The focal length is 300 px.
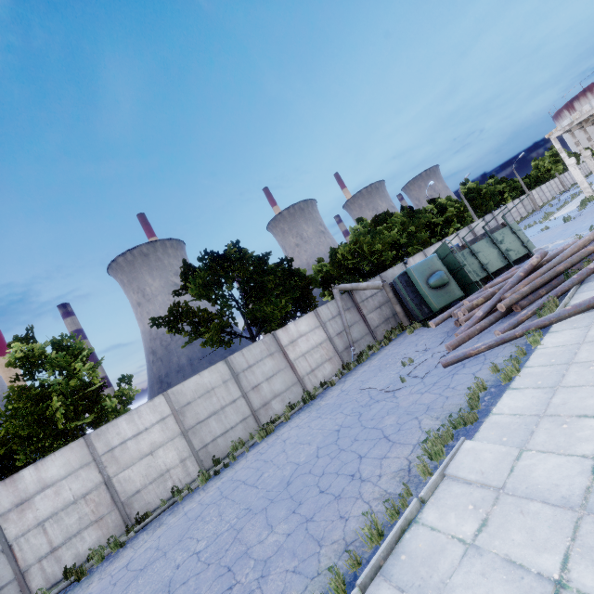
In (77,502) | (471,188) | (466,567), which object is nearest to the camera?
(466,567)

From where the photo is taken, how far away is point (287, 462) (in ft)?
30.6

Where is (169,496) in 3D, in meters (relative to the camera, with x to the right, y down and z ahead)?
(-4.95, 7.72, 11.52)

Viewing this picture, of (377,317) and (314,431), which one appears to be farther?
(377,317)

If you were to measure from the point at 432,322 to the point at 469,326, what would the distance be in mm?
1707

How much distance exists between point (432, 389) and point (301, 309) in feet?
49.1

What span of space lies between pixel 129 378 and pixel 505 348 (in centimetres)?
1591

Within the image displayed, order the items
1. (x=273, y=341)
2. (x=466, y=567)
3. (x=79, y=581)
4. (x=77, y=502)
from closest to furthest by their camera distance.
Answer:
(x=466, y=567)
(x=79, y=581)
(x=77, y=502)
(x=273, y=341)

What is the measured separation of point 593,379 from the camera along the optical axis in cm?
586

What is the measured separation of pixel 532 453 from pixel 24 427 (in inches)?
587

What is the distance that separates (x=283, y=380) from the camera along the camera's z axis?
49.4ft

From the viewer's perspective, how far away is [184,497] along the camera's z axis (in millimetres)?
10984

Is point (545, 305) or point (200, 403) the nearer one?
point (545, 305)

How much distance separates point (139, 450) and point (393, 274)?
1759 centimetres

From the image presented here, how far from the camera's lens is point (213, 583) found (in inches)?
232

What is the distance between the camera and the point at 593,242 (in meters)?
12.4

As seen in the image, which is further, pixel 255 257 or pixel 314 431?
pixel 255 257

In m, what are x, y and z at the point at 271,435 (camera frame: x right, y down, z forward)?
(-1.07, 5.83, 12.48)

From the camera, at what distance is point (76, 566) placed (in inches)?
388

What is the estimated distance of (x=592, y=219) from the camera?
68.6 ft

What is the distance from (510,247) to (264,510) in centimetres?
1936

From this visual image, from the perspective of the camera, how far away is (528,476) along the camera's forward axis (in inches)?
180

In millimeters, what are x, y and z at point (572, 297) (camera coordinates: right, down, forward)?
(9324, 16, 10062)
